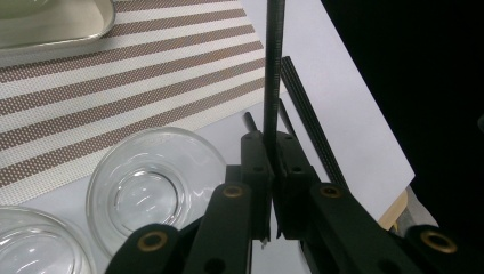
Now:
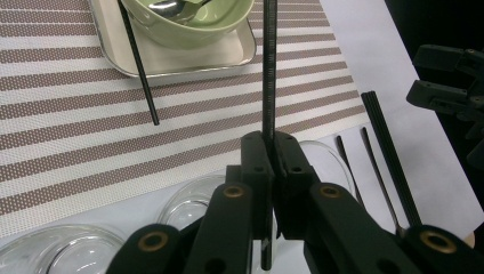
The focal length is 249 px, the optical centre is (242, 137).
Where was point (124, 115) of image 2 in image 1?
out of view
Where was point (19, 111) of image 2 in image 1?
out of view
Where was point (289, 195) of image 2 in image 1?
on the gripper
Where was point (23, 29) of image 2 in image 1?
out of view
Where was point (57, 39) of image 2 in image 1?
out of view
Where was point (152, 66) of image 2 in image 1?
out of view
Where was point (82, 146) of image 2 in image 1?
out of view
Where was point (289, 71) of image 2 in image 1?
[174, 41]
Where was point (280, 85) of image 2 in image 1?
[161, 59]
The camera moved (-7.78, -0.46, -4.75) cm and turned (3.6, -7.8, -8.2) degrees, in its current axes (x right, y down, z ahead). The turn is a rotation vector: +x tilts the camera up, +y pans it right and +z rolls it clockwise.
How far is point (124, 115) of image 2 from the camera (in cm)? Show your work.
In image 1: out of view, so can't triangulate
Estimated depth ≈ 21.7 cm
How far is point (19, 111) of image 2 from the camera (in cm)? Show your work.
In image 1: out of view, so can't triangulate
Estimated depth ≈ 18.7 cm
